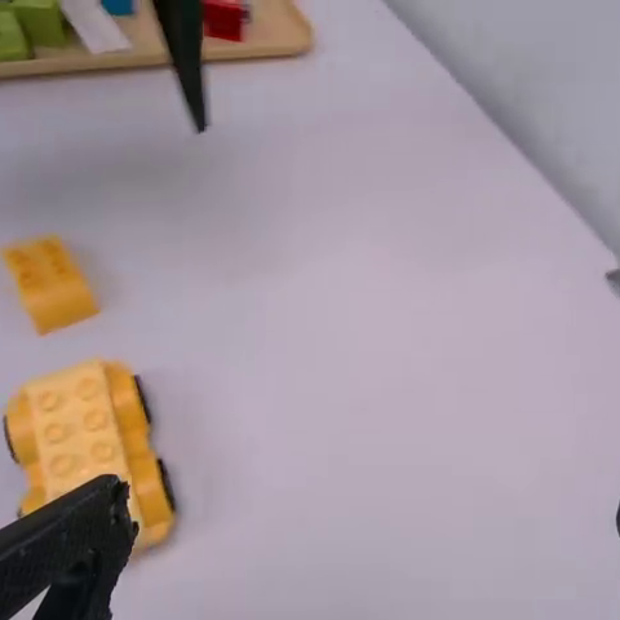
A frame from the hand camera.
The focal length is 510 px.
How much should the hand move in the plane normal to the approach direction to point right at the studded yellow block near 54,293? It's 17.9 centimetres to the left and 3.9 centimetres down in the gripper's frame.
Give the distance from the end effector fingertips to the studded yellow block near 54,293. The studded yellow block near 54,293 is 26.3 centimetres away.
